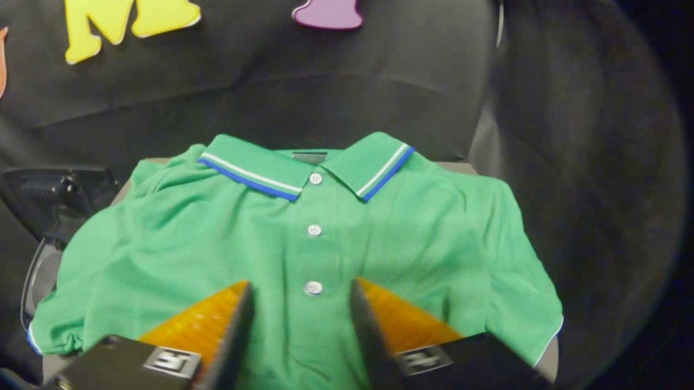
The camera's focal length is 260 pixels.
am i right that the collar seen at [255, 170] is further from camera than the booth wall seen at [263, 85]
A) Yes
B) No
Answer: B
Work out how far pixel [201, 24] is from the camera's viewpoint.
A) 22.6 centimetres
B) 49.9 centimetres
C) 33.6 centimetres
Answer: C
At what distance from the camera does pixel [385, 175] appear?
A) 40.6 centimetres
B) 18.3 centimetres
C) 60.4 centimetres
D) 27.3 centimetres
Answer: B
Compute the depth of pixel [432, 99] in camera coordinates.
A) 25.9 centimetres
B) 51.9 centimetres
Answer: B
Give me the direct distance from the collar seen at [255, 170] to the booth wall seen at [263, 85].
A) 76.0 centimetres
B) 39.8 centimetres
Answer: B
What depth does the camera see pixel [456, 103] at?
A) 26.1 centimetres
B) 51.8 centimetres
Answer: B
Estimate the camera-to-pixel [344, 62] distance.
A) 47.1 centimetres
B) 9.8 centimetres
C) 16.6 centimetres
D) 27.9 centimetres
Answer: A
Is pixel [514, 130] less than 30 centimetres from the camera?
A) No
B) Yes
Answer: A
